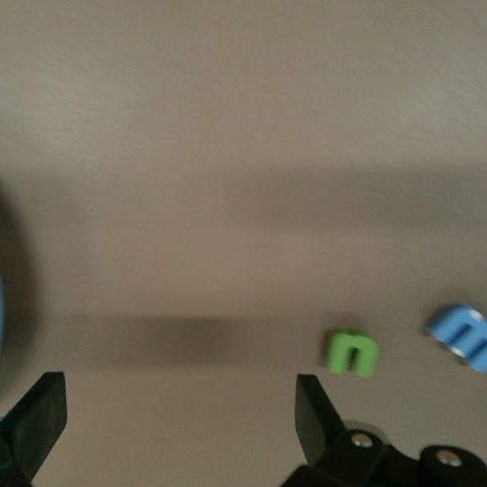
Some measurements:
**Question:** How far in the gripper's pointing direction does the small green letter located at (347, 342) lie beyond the fingertips?
**Answer:** 4.6 cm

**Question:** What lateral correction lines the TCP up with the small green letter located at (347, 342)?
**Answer:** right 8.6 cm

**Question:** For alignment with the small green letter located at (347, 342), how much vertical motion in the tool frame does the gripper need?
**Answer:** up 0.8 cm

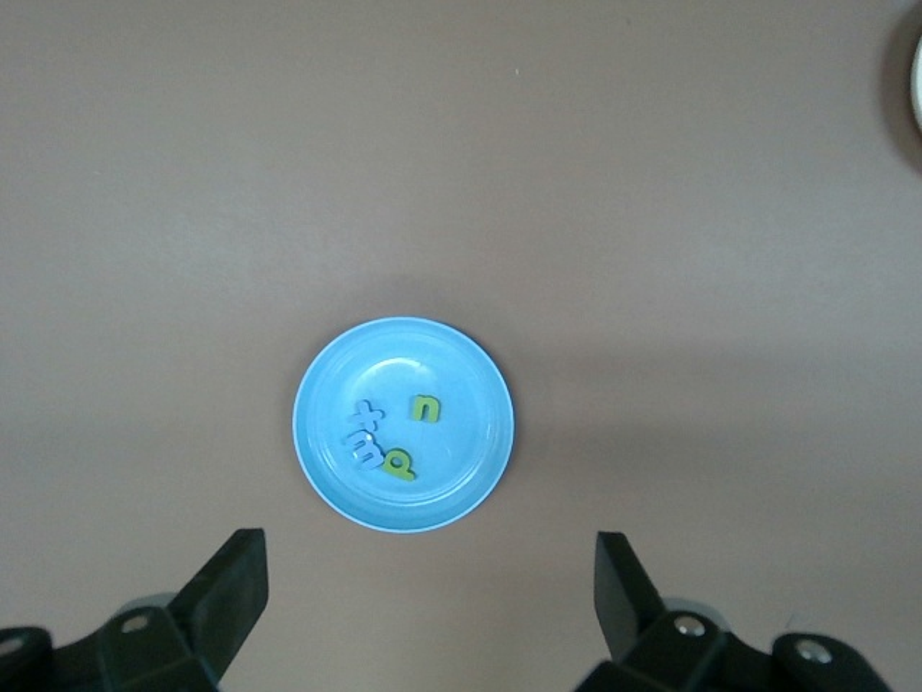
**Question:** How far in the gripper's pointing direction does the blue plate located at (405, 424) lie beyond the fingertips?
**Answer:** 35.8 cm

**Question:** What lateral correction lines the TCP up with the blue plate located at (405, 424)?
**Answer:** left 4.7 cm

